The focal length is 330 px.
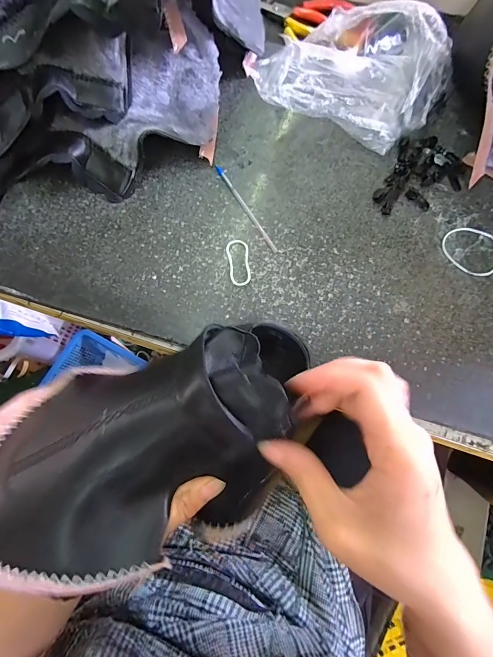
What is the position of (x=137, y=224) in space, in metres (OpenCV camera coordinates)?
(-0.114, -0.109, 0.345)

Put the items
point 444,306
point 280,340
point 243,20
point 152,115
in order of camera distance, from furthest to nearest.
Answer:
1. point 243,20
2. point 152,115
3. point 444,306
4. point 280,340

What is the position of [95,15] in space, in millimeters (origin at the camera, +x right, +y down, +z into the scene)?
(-137, -283, 297)

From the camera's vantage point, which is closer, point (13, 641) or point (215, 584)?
point (13, 641)

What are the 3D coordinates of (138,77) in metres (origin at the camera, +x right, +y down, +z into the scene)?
(-0.118, -0.274, 0.358)

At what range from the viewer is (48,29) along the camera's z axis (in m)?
0.30

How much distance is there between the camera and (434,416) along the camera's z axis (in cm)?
28.9

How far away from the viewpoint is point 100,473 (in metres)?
0.21

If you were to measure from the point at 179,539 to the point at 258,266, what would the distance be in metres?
0.31

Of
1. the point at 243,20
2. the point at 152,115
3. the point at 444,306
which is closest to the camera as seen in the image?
the point at 444,306

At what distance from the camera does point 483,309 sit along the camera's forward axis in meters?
0.31

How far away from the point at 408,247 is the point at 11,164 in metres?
0.43

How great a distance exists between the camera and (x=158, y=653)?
0.853 feet

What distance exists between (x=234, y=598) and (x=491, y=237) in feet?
1.44

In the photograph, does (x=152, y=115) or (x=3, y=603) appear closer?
(x=3, y=603)

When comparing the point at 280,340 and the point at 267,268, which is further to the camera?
the point at 267,268

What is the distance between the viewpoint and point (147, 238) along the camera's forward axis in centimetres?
34.0

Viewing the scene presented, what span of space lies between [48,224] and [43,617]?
1.164 feet

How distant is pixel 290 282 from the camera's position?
0.32m

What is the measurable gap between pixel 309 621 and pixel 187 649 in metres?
0.13

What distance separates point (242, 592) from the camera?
32.9 cm

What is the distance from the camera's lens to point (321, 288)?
32.0 centimetres

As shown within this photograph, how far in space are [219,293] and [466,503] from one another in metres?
0.78
